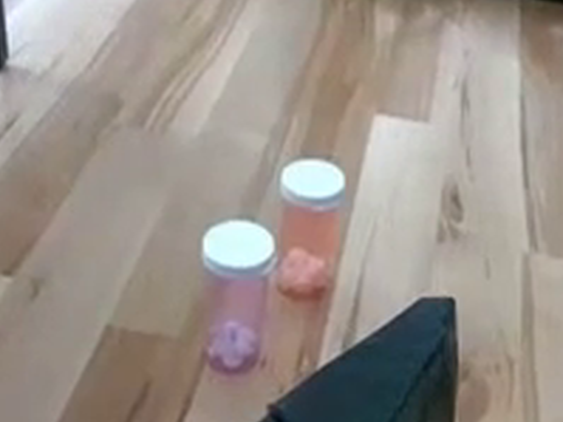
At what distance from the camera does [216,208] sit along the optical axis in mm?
474

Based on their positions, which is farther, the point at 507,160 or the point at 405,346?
the point at 507,160

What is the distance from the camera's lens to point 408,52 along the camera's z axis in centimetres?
61.0

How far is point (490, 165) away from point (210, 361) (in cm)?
20.8

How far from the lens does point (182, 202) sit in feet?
1.56

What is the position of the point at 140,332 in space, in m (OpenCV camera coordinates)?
(-0.055, 0.050, 0.409)

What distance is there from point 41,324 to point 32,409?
0.04 meters

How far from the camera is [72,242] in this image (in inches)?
17.75

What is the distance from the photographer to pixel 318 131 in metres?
0.53

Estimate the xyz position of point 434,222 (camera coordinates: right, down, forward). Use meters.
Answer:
(0.079, 0.006, 0.477)

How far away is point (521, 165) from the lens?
52.1 centimetres

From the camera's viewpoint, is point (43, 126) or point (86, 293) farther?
point (43, 126)

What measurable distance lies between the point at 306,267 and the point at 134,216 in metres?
0.09

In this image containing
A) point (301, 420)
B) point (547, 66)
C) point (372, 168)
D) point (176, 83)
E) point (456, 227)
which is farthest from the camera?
point (547, 66)

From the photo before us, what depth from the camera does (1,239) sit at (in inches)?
17.65

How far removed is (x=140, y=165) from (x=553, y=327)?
22.3 cm

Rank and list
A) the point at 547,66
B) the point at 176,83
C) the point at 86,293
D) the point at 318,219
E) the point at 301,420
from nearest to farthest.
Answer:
the point at 301,420 < the point at 318,219 < the point at 86,293 < the point at 176,83 < the point at 547,66

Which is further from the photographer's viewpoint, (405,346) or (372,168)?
(372,168)

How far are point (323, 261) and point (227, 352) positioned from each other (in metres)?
0.06

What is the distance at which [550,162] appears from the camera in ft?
1.72

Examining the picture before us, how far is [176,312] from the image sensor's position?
41.9cm

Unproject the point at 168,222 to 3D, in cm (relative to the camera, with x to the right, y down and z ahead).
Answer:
(-5.0, 0.5, 46.5)

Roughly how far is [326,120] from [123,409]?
0.22 meters
